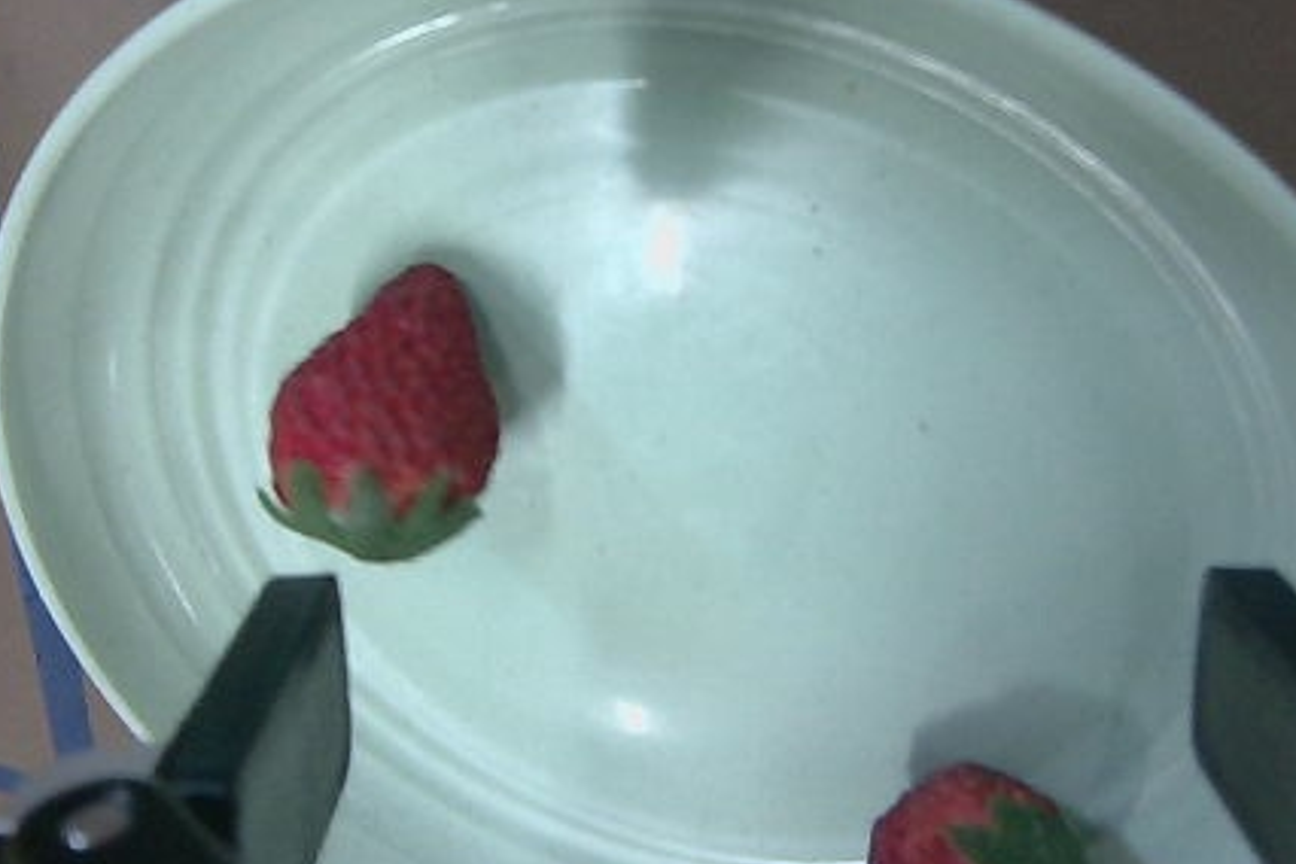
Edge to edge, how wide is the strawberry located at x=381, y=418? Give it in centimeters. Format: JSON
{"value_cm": 2.9}
